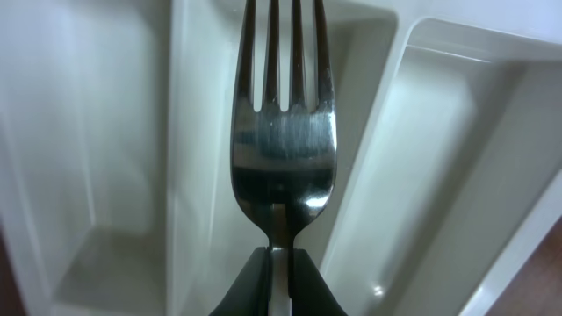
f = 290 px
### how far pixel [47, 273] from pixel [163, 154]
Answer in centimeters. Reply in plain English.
The vector from pixel [47, 273] to pixel [163, 154] has a length of 13.2 centimeters.

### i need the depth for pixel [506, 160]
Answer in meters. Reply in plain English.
The camera sees pixel [506, 160] at a depth of 0.174 meters.

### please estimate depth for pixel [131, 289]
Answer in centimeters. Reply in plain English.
The range from the camera to pixel [131, 289] is 23.6 centimeters.

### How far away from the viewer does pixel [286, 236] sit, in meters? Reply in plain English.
Pixel [286, 236] is at a depth of 0.086 meters.

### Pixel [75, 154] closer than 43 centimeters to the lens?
yes

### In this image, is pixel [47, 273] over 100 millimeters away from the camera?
yes

